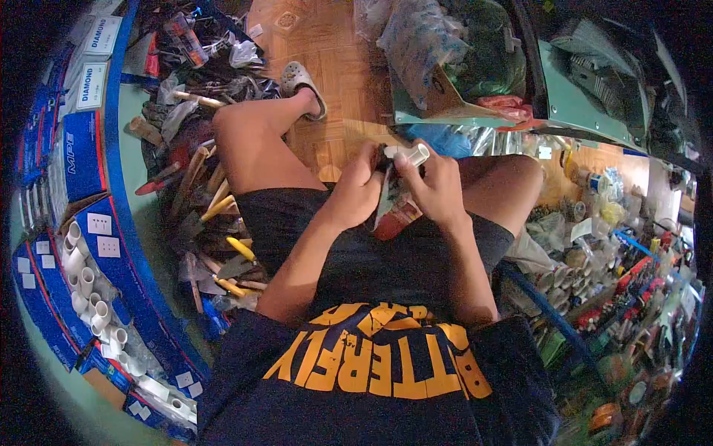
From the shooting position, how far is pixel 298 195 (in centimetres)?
38.3

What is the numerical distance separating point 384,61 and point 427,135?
0.352 metres

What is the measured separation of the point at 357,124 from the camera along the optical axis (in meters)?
0.837

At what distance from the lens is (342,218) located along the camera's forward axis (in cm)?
28.6

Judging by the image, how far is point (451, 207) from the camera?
289 millimetres

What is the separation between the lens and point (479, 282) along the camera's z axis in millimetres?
341

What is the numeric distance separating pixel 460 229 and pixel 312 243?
0.204 meters

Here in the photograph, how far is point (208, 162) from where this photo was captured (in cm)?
62.3

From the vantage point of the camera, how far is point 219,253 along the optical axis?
2.369 feet

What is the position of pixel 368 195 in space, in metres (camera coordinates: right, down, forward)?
(0.006, -0.039, 0.284)

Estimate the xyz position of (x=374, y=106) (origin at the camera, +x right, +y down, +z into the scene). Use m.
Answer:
(0.044, -0.465, 0.802)

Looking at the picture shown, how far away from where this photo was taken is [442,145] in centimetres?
77.9

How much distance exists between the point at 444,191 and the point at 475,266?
5.60 inches

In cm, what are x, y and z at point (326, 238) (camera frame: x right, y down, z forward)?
(-4.8, 1.6, 30.4)

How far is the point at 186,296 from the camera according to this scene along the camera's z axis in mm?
640
